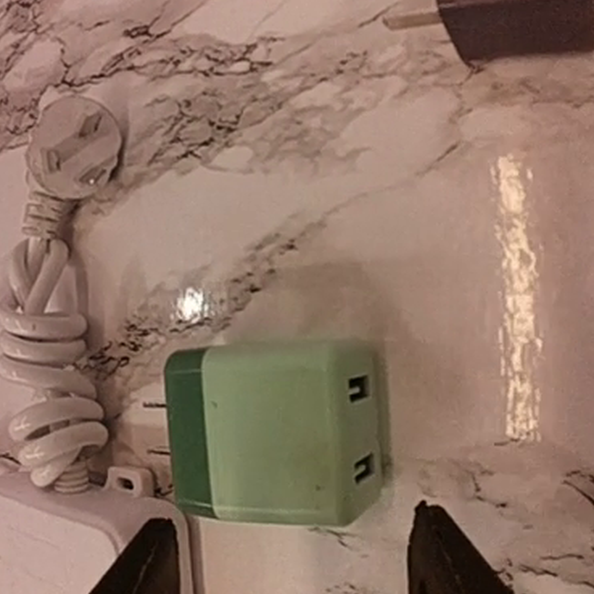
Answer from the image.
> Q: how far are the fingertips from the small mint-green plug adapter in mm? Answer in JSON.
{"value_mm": 25}
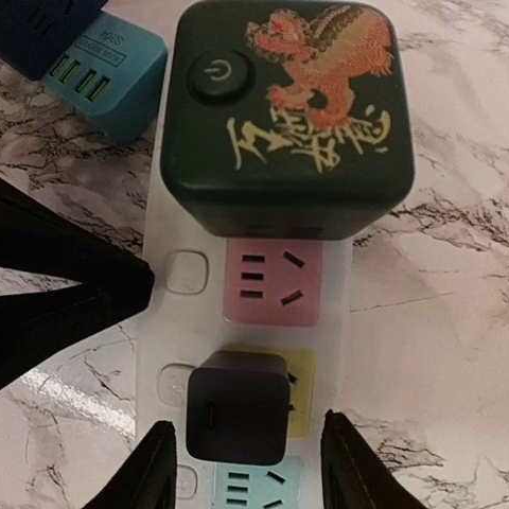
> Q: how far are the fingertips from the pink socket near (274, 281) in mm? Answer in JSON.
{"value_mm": 55}
